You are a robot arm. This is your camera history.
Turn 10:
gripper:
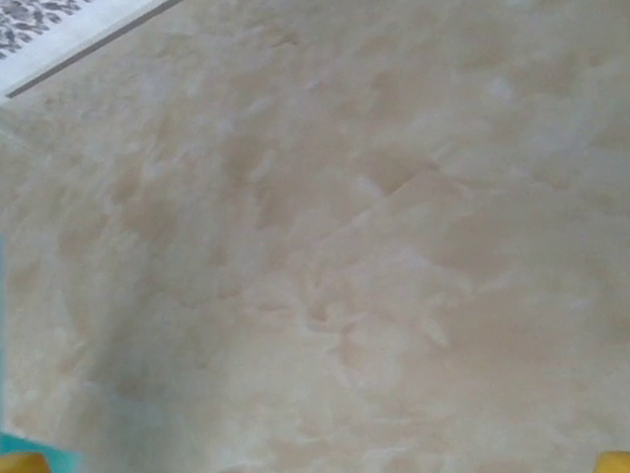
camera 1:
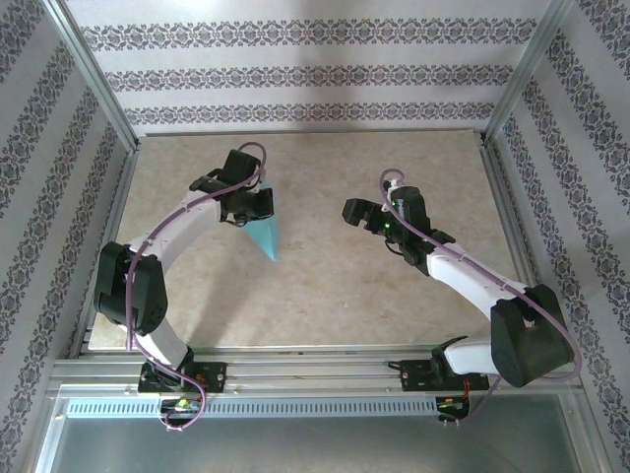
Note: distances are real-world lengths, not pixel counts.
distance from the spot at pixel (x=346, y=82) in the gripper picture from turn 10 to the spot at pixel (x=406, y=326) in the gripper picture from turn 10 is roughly 173 mm
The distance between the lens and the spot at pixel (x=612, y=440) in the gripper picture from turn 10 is 194 mm.
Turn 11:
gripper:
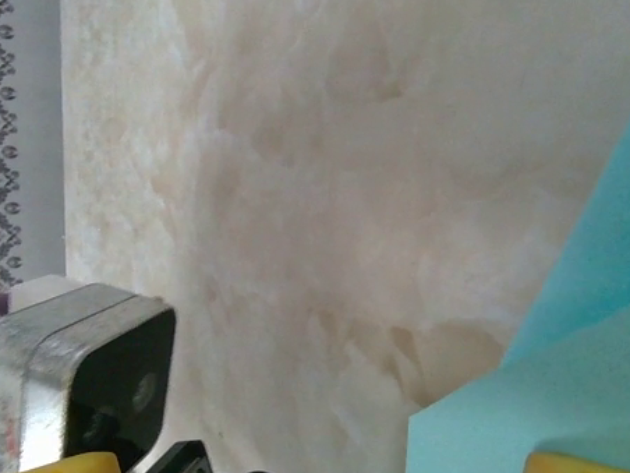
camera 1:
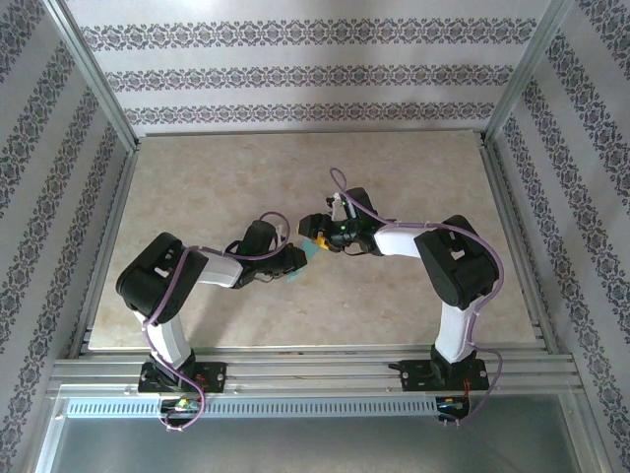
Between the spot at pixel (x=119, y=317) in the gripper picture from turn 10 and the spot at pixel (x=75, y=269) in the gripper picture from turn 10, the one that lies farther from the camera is the spot at pixel (x=75, y=269) in the gripper picture from turn 10.
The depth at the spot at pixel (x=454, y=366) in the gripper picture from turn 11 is 138 mm.
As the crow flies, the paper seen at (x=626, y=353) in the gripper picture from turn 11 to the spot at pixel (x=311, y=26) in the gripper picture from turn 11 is 143 mm.
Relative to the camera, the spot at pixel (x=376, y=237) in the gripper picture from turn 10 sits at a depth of 293 mm.
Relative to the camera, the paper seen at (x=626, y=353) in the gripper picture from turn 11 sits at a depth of 92 mm.
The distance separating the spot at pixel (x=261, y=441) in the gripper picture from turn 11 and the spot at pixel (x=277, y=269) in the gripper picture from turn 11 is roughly 76 mm.
